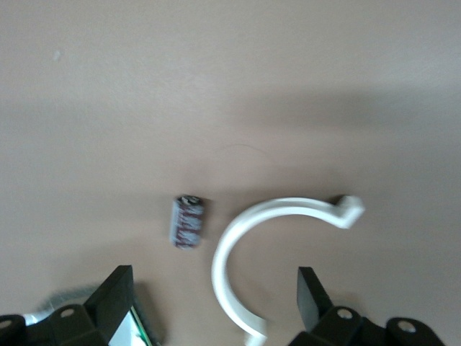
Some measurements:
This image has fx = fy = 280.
Can u tell how long the dark cylindrical capacitor is
a) 74 mm
b) 107 mm
c) 52 mm
d) 154 mm
c) 52 mm
The dark cylindrical capacitor: how wide?
a) 53 mm
b) 29 mm
b) 29 mm
What's the depth to the dark cylindrical capacitor?
a) 106 mm
b) 168 mm
c) 266 mm
d) 421 mm
c) 266 mm
